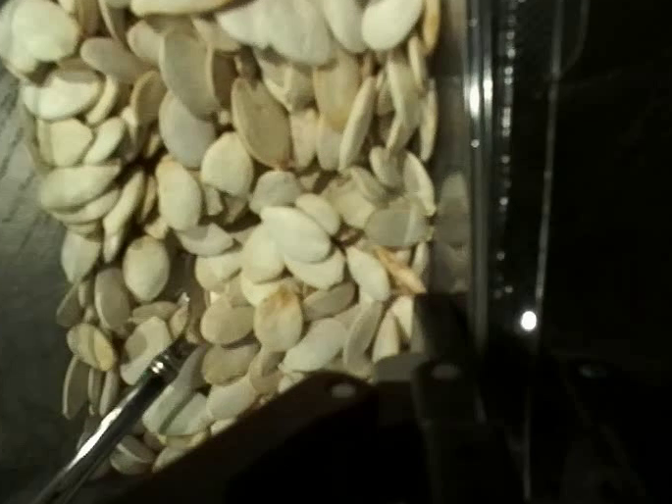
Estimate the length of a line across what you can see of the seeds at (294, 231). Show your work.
Real size: about 1.9 cm
Edges: (275, 208), (318, 261)
Size in pixels = sqrt((318 - 275)^2 + (261 - 208)^2) = 68 px
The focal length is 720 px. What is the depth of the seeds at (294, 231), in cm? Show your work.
Depth = focal length * real size / size in pixels = 720 * 1.9 / 68 = 20.1 cm
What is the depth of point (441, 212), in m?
0.19
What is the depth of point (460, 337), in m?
0.14
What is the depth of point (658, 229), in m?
0.20
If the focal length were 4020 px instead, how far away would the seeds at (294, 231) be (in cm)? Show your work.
Depth = focal length * real size / size in pixels = 4020 * 1.9 / 68 = 112.3 cm
